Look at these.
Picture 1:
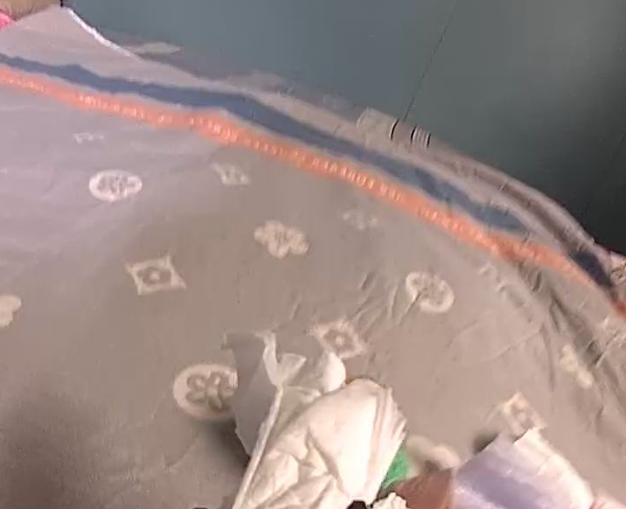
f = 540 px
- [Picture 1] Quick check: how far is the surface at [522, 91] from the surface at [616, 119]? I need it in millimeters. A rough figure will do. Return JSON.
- {"estimate_mm": 296}
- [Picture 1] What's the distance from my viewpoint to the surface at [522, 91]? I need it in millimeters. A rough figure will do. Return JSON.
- {"estimate_mm": 1460}
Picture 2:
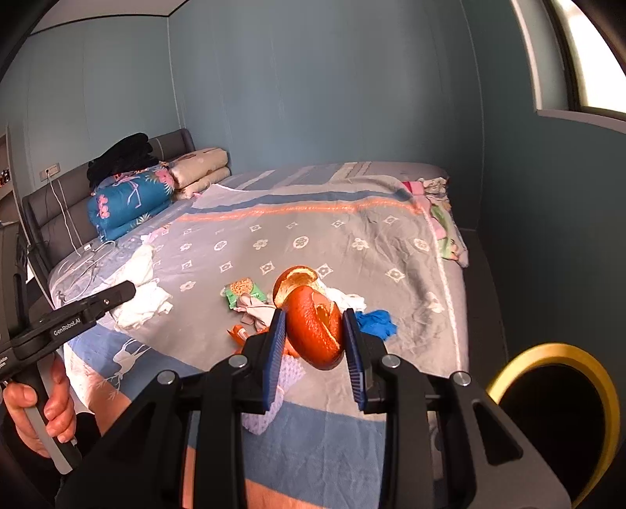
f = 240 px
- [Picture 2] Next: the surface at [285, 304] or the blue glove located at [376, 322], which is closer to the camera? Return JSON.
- {"estimate": "surface at [285, 304]"}
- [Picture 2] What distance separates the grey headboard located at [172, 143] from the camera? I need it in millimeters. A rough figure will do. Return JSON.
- {"estimate_mm": 1954}
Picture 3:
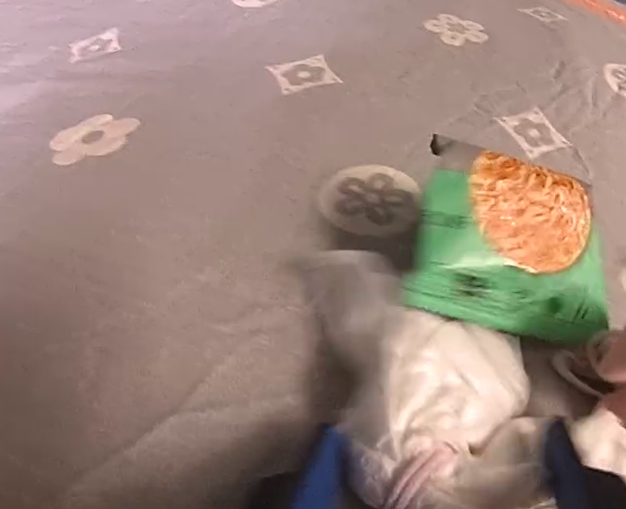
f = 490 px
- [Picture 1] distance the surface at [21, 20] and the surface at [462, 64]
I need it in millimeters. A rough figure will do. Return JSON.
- {"estimate_mm": 1162}
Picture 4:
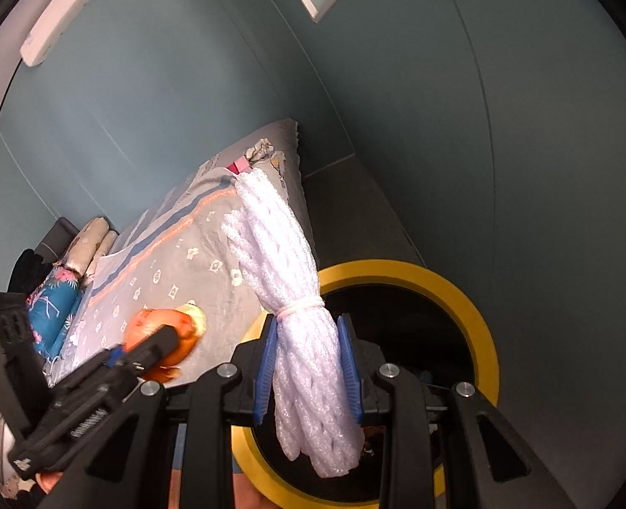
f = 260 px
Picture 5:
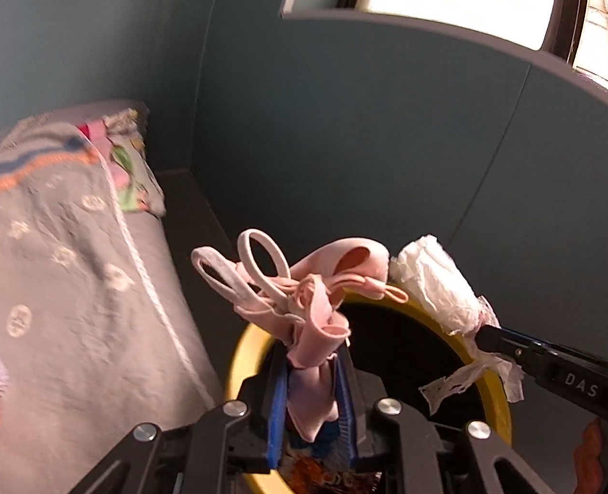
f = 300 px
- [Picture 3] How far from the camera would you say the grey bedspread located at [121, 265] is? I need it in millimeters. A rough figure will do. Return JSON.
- {"estimate_mm": 174}
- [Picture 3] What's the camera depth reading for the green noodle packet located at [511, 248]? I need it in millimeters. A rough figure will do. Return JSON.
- {"estimate_mm": 136}
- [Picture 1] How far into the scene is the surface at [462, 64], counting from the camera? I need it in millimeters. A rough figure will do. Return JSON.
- {"estimate_mm": 1481}
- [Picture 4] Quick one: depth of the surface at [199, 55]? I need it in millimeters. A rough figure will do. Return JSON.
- {"estimate_mm": 1130}
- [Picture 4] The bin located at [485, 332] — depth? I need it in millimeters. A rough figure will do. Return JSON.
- {"estimate_mm": 181}
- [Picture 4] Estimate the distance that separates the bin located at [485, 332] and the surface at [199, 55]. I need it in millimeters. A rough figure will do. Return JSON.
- {"estimate_mm": 1824}
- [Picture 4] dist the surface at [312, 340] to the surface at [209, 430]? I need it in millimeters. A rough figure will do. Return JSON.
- {"estimate_mm": 61}
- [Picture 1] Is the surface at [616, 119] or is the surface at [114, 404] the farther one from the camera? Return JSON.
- {"estimate": "surface at [616, 119]"}
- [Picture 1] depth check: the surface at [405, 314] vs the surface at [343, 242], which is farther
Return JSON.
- {"estimate": "surface at [343, 242]"}
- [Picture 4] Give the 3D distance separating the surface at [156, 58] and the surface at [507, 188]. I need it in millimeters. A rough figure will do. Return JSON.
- {"estimate_mm": 1902}
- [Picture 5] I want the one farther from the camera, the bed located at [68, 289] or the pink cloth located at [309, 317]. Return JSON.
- {"estimate": "bed"}
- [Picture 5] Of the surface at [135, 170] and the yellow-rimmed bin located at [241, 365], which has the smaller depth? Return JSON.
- {"estimate": "yellow-rimmed bin located at [241, 365]"}
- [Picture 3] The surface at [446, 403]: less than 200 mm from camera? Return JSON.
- {"estimate": true}
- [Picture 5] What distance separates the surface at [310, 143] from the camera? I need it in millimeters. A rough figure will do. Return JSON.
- {"estimate_mm": 650}
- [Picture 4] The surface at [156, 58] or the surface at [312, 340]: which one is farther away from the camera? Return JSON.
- {"estimate": "surface at [156, 58]"}
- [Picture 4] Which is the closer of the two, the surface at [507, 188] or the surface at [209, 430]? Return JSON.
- {"estimate": "surface at [209, 430]"}
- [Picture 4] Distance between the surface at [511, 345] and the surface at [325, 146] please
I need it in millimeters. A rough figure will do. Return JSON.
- {"estimate_mm": 1644}
